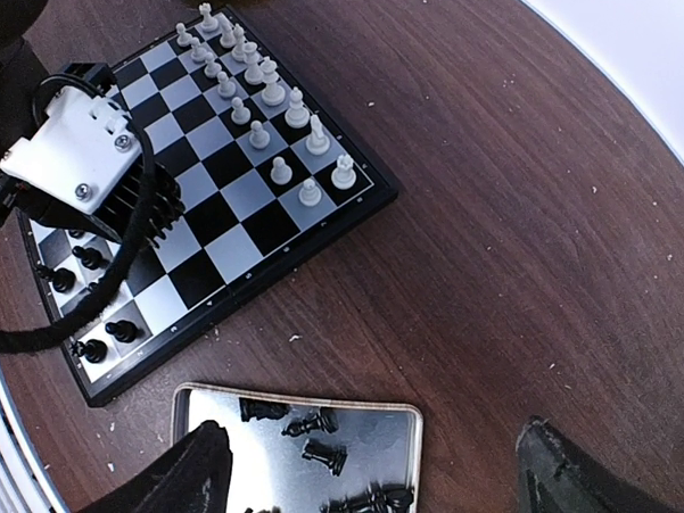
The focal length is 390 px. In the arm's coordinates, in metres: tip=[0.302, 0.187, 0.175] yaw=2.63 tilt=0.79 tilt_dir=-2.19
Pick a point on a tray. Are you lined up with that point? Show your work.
Tray: at (338, 407)
Going straight down, the gripper lands at: (347, 407)
Gap right in the picture ≈ -0.005 m
Gap up in the picture ≈ -0.001 m
Picture right, in the arm's axes = (cos(yaw), sin(yaw)) = (cos(2.63), sin(2.63)) = (-0.872, 0.490)
Picture up, in the arm's axes = (-sin(yaw), cos(yaw)) = (-0.490, -0.872)
Move = gap right × picture right + gap up × picture up = -0.005 × (-0.872, 0.490) + (-0.001) × (-0.490, -0.872) = (0.005, -0.002) m
Goal = tip + move = (0.302, 0.187) + (0.005, -0.002) = (0.307, 0.185) m
Length of the move = √(0.005² + (-0.002)²) = 0.005 m
Lined up (within 0.02 m)? 0.005 < 0.02, so yes
